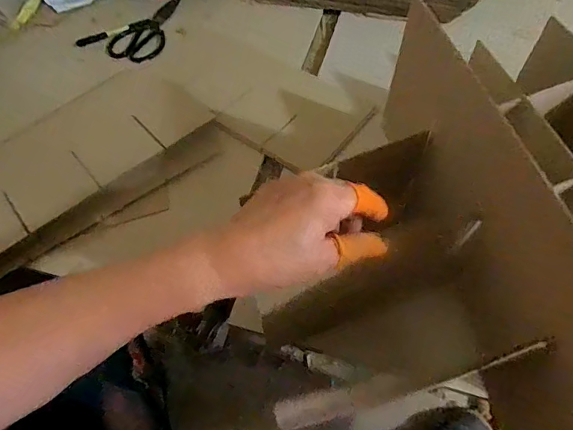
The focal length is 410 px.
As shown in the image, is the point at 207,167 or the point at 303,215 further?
the point at 207,167

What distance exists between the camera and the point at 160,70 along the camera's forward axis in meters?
0.620

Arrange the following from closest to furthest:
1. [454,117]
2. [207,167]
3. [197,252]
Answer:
1. [197,252]
2. [454,117]
3. [207,167]

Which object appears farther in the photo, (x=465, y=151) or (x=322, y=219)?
(x=465, y=151)

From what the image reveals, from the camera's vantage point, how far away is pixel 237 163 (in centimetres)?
59.0

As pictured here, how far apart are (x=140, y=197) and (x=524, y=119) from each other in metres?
0.452

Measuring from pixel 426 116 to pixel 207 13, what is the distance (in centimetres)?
55.1

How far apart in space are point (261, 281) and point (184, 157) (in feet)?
1.172

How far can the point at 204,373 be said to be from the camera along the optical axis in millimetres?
799

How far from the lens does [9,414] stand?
0.829 feet

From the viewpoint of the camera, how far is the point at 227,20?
0.761 meters

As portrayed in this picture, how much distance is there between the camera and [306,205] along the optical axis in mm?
254

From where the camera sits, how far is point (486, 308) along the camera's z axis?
0.382 meters

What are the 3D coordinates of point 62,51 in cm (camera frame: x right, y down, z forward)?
(-39.3, -28.6, 69.4)

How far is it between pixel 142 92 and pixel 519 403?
1.970 ft

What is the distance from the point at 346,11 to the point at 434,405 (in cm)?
75.1

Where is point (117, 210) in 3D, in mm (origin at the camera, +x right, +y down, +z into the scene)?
(-224, -6, 530)

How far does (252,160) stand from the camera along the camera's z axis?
593 mm

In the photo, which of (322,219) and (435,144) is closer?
(322,219)

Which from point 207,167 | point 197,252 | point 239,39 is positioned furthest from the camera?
point 239,39

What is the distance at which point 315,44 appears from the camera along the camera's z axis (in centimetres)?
73.3

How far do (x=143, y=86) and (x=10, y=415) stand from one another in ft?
1.596

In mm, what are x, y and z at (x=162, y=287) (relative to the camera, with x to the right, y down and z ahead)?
(-76, 44, 246)
